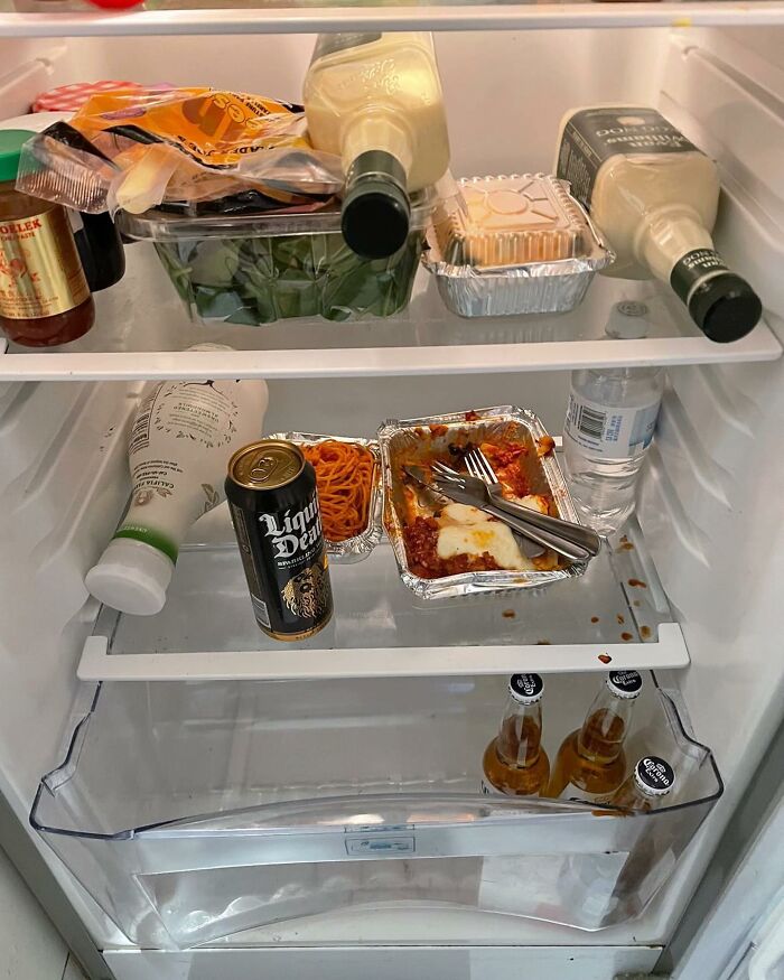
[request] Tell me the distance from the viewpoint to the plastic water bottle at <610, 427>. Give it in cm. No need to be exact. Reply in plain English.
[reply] The plastic water bottle at <610, 427> has a depth from the camera of 95 centimetres.
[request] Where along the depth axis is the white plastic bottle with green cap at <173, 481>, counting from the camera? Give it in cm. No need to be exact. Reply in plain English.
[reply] Relative to the camera, the white plastic bottle with green cap at <173, 481> sits at a depth of 98 centimetres.
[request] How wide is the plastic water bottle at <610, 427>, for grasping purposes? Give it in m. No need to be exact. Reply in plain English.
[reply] The plastic water bottle at <610, 427> is approximately 0.07 metres in width.
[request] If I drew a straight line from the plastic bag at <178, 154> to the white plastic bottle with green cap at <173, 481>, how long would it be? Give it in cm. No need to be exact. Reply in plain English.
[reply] A string stretched from the plastic bag at <178, 154> to the white plastic bottle with green cap at <173, 481> would measure 30 centimetres.
